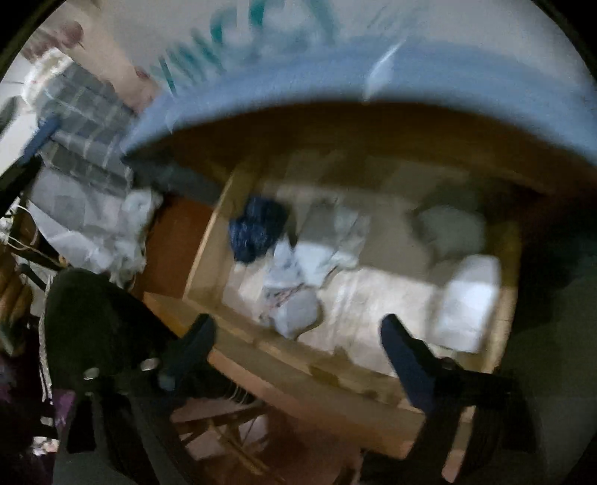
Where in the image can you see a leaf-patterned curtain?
I don't see the leaf-patterned curtain anywhere in the frame.
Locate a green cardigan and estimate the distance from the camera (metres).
I don't see any green cardigan in this image.
